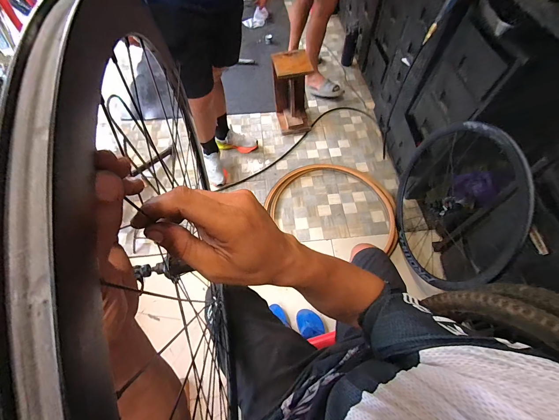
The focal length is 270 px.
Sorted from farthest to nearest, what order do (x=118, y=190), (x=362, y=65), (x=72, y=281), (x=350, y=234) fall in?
(x=362, y=65) > (x=350, y=234) > (x=118, y=190) > (x=72, y=281)

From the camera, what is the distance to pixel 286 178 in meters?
1.50

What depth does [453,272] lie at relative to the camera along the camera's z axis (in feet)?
3.60

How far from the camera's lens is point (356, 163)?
1.53 meters

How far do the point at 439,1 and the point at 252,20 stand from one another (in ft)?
5.75

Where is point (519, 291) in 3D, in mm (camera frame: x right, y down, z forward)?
(635, 216, 703)

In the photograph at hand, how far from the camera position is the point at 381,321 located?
13.30 inches

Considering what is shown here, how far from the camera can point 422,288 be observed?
1.17 metres

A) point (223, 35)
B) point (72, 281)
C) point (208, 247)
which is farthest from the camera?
point (223, 35)

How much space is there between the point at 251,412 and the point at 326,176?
3.884ft

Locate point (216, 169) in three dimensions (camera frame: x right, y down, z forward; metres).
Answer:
(-0.341, -0.221, 1.442)

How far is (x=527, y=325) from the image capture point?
2.030 ft

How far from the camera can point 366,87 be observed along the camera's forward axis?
190.1 cm

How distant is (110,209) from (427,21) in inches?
58.72

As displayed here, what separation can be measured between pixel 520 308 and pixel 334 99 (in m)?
1.57

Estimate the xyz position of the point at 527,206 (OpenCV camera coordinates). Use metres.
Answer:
(0.673, -0.010, 0.723)

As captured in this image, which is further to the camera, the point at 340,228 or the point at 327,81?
the point at 327,81

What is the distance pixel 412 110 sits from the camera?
1.31 metres

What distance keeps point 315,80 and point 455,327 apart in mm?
1806

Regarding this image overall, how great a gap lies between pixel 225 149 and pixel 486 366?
1.55 meters

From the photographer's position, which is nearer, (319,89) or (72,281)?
(72,281)

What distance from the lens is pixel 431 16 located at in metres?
1.12
